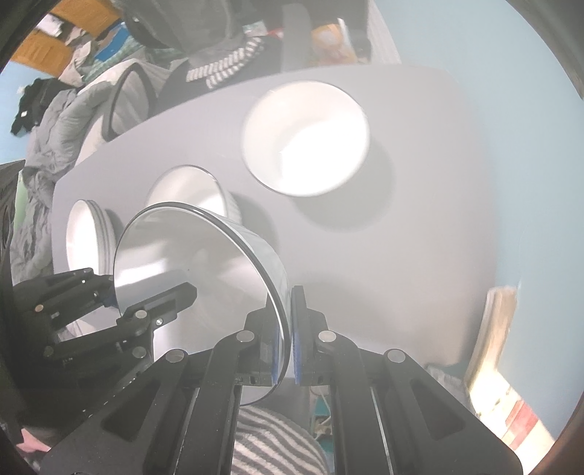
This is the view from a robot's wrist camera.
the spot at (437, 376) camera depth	0.178 m.
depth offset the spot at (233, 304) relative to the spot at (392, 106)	-0.059 m.
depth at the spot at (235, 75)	0.469 m.
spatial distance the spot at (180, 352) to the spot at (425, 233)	0.228 m.
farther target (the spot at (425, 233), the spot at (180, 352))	The spot at (425, 233).
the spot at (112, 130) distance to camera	0.414 m.
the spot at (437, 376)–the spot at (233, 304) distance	0.244 m.
